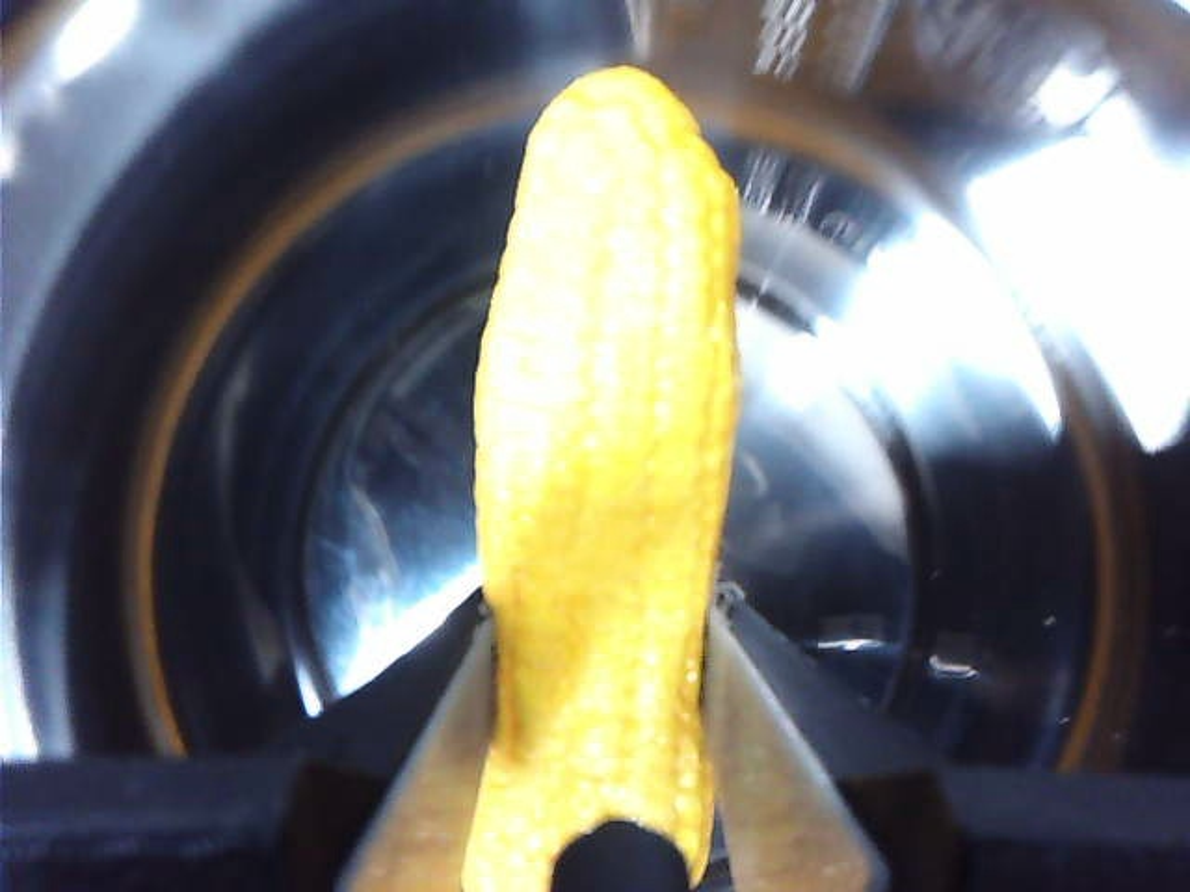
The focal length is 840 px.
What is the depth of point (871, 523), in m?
0.189
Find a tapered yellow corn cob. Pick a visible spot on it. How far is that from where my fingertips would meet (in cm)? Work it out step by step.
Where the fingertips would meet: at (616, 644), depth ≈ 12.3 cm
Tapered yellow corn cob: at (605, 467), depth ≈ 10.8 cm
Ahead = object depth - fingertip depth = 10.8 - 12.3 = -1.5 cm
Right of the fingertips ≈ -0.2 cm
Down from the fingertips ≈ -2.7 cm
Distance = √(ahead² + right² + down²) = √((-1.5)² + (-0.2)² + (-2.7)²) = 3.1 cm
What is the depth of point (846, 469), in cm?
19.1
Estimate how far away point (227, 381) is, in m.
0.167
